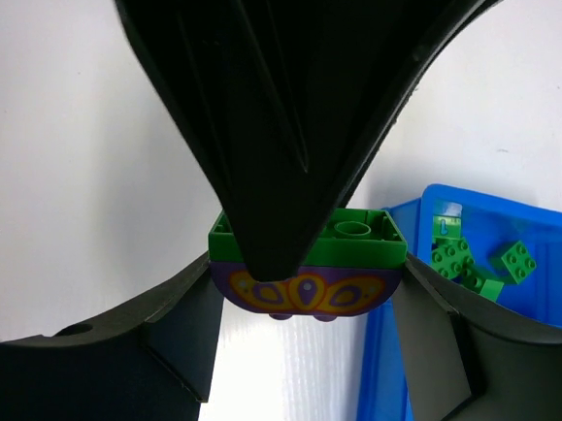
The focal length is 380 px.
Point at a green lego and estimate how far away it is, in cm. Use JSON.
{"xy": [512, 261], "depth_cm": 36.2}
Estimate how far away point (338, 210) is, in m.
0.147
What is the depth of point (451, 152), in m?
0.393
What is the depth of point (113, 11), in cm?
31.5
